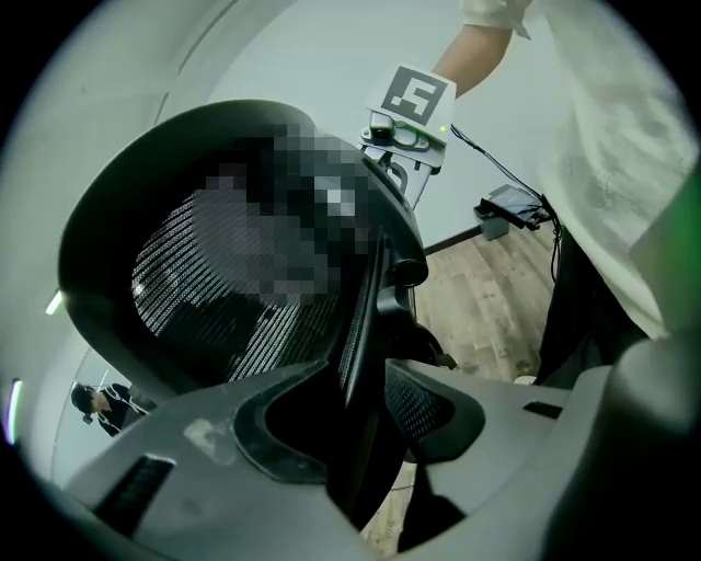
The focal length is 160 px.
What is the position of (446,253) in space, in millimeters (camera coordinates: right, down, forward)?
(847, -234, 1346)

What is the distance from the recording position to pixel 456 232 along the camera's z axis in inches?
50.87

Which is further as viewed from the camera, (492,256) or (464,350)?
(492,256)

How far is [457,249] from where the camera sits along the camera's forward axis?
50.97 inches

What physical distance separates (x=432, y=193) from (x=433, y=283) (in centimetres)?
71.4

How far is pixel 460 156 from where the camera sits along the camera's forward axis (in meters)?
0.909

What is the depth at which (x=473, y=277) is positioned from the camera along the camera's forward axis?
102.4cm

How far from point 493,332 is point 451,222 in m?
0.943

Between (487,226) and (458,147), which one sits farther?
(487,226)

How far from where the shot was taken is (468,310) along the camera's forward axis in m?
0.908

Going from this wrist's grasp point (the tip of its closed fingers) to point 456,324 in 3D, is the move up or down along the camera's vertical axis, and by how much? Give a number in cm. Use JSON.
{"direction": "down", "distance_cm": 22.5}

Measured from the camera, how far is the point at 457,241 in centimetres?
132.5

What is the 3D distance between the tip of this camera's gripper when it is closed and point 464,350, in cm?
97.1

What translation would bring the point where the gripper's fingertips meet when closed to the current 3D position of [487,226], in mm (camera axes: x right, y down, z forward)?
(1097, -488, 969)

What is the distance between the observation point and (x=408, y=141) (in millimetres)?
154

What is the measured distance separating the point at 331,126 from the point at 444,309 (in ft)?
5.070

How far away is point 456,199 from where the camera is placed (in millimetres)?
1122

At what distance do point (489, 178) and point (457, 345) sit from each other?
4.151 ft

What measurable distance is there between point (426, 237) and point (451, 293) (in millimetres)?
570

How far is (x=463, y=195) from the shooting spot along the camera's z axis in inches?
42.70

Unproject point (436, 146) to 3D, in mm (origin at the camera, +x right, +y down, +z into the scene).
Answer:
(103, -162, 154)

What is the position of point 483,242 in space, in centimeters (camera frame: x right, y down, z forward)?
(110.2, -31.0, 114.5)

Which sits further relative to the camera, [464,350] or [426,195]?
[426,195]

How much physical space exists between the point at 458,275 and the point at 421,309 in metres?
0.390
